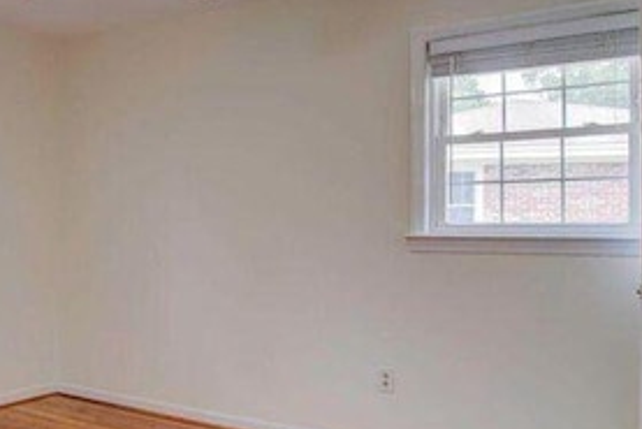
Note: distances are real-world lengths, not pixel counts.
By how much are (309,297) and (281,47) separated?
4.52 feet

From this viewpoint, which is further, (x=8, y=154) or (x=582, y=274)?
(x=8, y=154)

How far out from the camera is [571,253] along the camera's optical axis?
11.5 feet

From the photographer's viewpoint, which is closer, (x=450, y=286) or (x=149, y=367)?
(x=450, y=286)

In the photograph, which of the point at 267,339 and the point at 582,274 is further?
the point at 267,339

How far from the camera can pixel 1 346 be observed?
14.4ft

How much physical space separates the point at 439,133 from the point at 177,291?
1.77 metres

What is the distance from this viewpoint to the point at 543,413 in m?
3.55

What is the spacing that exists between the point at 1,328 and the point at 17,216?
2.38ft

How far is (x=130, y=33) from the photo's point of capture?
4600 millimetres

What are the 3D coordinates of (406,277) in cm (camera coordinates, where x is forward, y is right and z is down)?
(382, 40, 31)

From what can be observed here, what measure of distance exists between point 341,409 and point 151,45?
2450 millimetres

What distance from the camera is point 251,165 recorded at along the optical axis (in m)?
4.21

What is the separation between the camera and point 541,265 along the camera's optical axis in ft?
11.7

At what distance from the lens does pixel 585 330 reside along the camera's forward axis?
3.49 meters

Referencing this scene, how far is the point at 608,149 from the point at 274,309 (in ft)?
5.82

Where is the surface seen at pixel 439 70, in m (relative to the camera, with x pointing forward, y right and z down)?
(3.84, 0.54, -0.70)

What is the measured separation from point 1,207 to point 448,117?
2701 mm

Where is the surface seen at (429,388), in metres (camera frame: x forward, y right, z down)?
(3.75, 0.50, 0.84)

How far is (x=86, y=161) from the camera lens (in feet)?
15.6

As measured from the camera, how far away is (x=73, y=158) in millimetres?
4824
